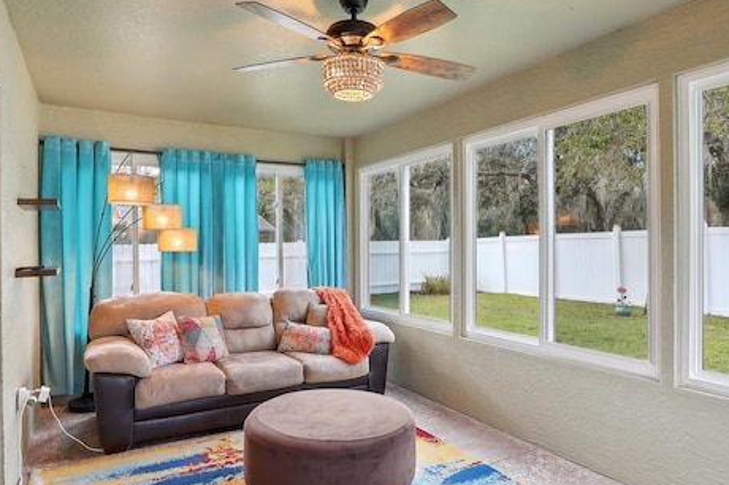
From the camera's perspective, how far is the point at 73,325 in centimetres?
424

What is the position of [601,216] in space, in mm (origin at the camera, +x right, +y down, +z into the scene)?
(1476, -161, 2993)

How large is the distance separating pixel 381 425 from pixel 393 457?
17 cm

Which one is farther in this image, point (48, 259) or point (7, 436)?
point (48, 259)

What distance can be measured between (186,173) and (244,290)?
4.08 feet

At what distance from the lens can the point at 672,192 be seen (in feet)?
8.14

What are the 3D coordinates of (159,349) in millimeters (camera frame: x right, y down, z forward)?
(-1477, 776, 3595)

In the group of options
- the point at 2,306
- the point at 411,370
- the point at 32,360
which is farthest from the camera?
the point at 411,370

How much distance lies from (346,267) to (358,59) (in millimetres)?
3385

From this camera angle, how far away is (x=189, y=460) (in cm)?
303

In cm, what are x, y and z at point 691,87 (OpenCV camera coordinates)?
(168, -79, 246)

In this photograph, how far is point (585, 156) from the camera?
10.2 feet

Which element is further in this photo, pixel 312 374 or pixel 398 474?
pixel 312 374

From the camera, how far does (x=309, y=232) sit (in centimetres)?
526

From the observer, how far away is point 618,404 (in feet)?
8.80

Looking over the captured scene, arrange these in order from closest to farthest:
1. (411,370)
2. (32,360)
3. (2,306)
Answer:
(2,306), (32,360), (411,370)

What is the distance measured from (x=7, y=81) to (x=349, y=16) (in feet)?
5.83

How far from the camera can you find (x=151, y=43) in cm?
296

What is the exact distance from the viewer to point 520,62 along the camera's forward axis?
3.20 m

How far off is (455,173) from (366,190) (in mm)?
1594

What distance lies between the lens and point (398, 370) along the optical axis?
4.60 meters

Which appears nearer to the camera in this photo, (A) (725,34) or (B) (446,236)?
(A) (725,34)

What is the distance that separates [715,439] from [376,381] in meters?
2.44
